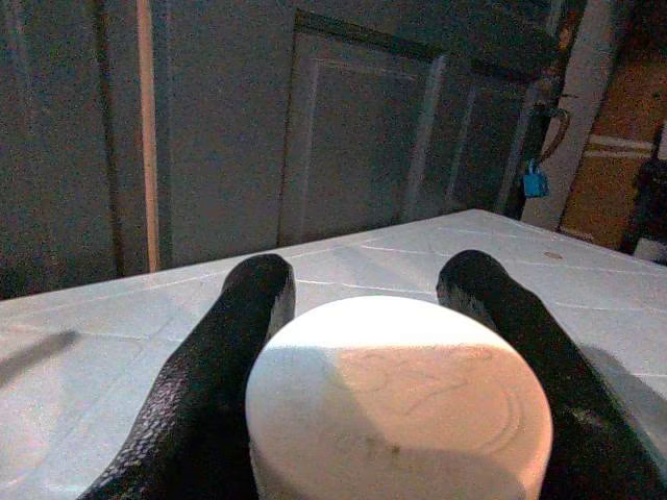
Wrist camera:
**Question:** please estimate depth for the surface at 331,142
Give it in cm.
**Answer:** 48.1

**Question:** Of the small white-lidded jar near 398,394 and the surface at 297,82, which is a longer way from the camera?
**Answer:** surface at 297,82

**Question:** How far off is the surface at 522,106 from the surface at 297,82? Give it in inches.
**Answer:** 21.3

